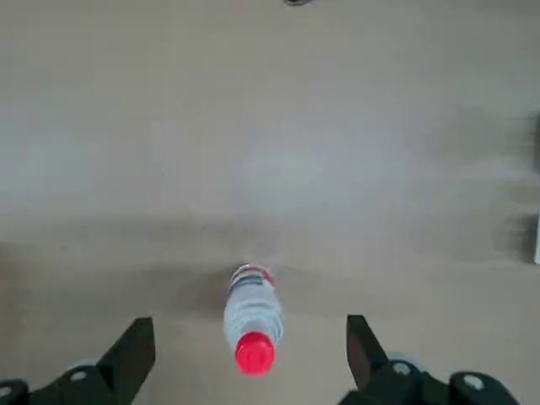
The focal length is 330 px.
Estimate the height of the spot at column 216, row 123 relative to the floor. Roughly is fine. 0 centimeters
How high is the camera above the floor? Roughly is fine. 46 centimeters
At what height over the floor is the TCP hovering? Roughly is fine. 31 centimeters
